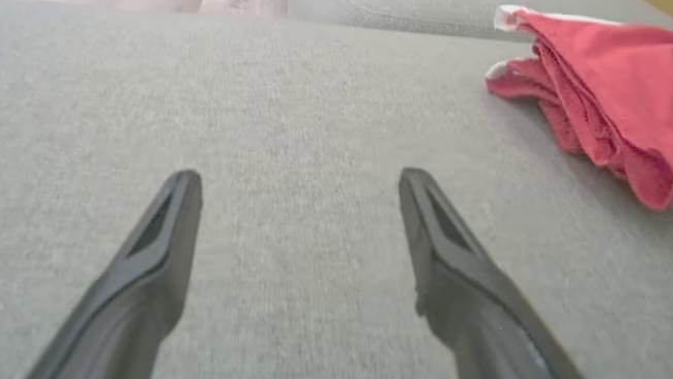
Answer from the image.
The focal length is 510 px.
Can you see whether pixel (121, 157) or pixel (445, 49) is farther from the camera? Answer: pixel (445, 49)
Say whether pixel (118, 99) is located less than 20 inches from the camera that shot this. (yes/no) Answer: Yes
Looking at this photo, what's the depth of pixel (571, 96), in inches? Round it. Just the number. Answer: 11
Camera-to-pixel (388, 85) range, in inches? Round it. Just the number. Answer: 13
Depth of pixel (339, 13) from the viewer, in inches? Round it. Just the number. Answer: 26
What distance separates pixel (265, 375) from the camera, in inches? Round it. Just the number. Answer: 7
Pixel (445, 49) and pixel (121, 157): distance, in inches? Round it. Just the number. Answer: 11
